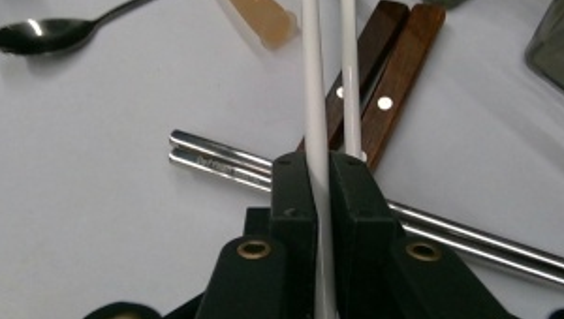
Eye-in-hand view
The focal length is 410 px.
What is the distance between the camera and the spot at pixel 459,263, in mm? 65
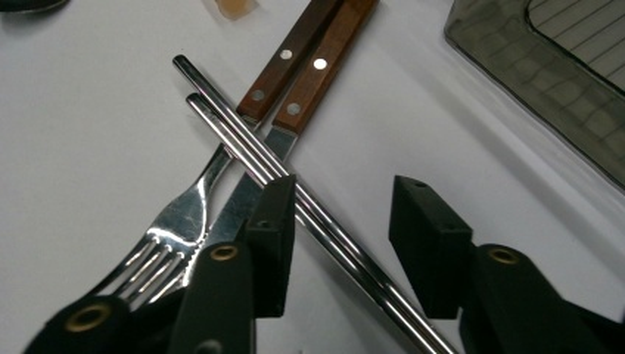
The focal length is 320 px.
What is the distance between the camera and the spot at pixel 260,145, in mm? 140
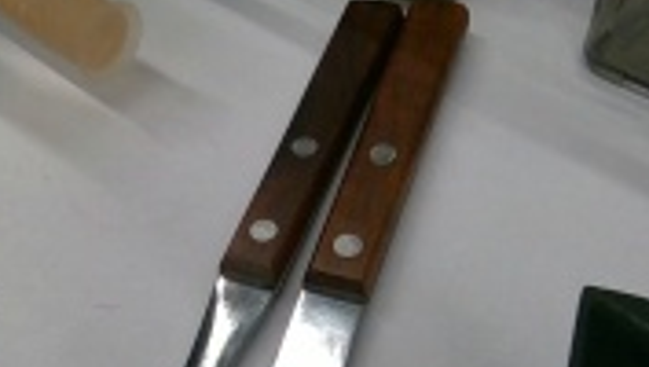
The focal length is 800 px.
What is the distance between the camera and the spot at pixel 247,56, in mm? 226
